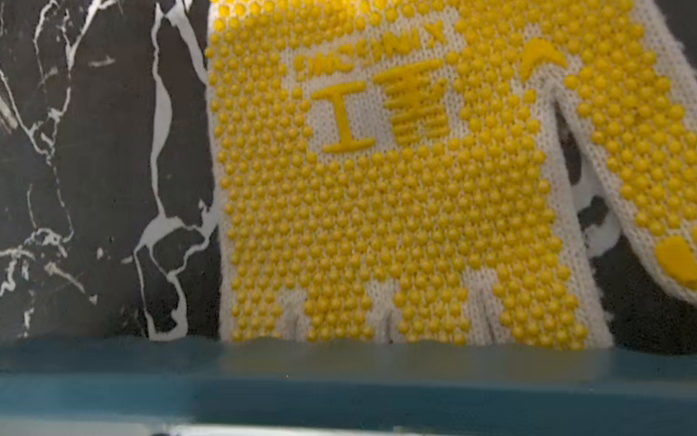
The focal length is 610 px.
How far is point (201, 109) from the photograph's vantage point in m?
0.192

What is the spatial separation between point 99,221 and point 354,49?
0.346 feet

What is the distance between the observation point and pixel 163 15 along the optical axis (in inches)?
7.61

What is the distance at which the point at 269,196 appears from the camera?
0.174m

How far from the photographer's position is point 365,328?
165 mm

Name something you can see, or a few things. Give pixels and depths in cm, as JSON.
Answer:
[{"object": "yellow dotted glove", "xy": [427, 97], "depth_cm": 15.1}]

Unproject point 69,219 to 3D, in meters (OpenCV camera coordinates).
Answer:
(-0.088, -0.002, 0.219)

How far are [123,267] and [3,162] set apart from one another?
2.22 inches

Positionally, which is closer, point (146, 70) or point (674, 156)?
point (674, 156)

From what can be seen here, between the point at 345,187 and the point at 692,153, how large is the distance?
0.287 ft

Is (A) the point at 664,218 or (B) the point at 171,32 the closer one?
(A) the point at 664,218

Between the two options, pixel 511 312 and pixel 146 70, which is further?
pixel 146 70

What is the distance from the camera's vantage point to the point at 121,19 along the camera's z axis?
0.200m

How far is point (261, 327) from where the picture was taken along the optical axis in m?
0.178

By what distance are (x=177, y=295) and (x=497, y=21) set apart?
127 millimetres

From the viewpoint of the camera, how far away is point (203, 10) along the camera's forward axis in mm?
187

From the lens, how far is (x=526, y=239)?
14.7 cm

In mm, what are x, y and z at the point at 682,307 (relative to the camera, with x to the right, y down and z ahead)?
(84, 21, 144)
